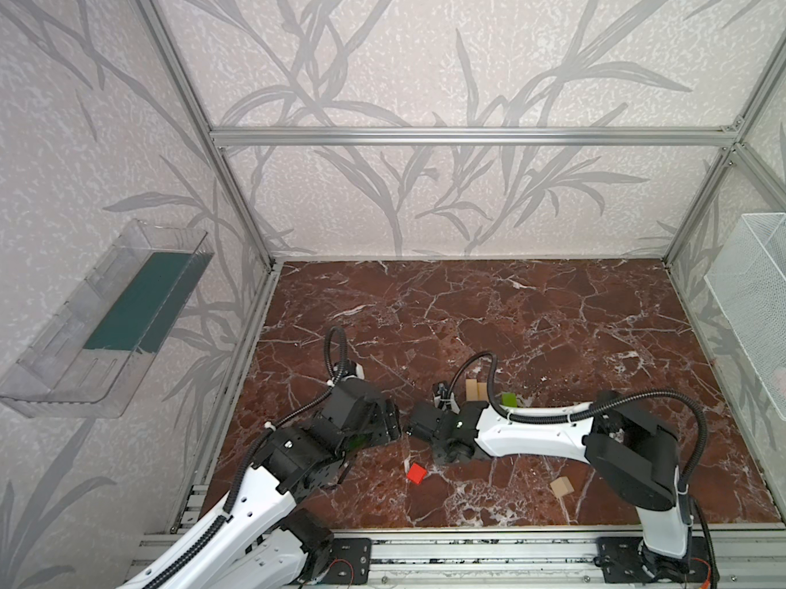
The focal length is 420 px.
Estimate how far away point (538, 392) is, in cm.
97.1
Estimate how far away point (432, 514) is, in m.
0.81
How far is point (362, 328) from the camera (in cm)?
108.9
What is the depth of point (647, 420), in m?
0.51
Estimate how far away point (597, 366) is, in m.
1.02
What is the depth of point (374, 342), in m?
1.06
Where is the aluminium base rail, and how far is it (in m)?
(489, 562), 0.765 m
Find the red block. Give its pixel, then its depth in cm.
(416, 473), 84.9 cm
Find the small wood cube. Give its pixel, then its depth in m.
(562, 487), 0.826 m
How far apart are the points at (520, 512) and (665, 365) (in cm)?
50.3
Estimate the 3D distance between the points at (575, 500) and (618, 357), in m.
0.36
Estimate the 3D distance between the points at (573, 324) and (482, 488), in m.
0.48
